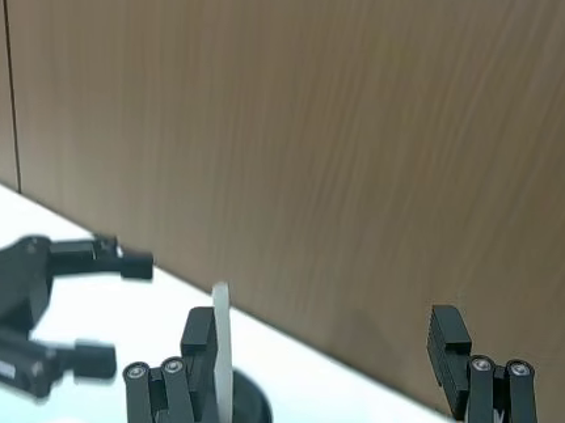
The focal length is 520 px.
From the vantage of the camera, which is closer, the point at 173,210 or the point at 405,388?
the point at 405,388

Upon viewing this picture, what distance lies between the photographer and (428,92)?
38.1 centimetres

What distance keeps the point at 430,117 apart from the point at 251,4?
0.584ft

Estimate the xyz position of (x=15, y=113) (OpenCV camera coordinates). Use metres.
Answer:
(-0.332, -0.122, 0.642)

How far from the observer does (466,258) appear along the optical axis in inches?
16.06

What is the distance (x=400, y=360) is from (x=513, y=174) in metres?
0.20

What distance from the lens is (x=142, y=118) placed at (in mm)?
537

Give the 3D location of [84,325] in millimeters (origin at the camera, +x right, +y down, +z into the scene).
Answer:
(-202, 116, 526)

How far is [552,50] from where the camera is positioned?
0.33 m

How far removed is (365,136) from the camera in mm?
419

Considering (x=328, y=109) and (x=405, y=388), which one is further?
(x=405, y=388)

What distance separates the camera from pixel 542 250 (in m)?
0.38

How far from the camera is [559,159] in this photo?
349 millimetres

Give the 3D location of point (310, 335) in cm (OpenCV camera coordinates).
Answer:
(2.8, 12.5, 51.8)

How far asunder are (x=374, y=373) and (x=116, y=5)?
439mm

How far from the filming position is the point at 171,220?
0.56 metres

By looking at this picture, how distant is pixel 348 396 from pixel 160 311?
0.709 ft

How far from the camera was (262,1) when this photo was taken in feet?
1.40

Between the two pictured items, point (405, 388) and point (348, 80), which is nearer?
point (348, 80)

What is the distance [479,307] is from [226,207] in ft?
0.83

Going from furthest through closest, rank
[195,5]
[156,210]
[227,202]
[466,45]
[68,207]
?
1. [68,207]
2. [156,210]
3. [227,202]
4. [195,5]
5. [466,45]

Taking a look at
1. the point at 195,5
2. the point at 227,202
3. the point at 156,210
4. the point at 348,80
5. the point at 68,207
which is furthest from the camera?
the point at 68,207

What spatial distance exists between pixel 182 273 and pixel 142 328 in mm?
77
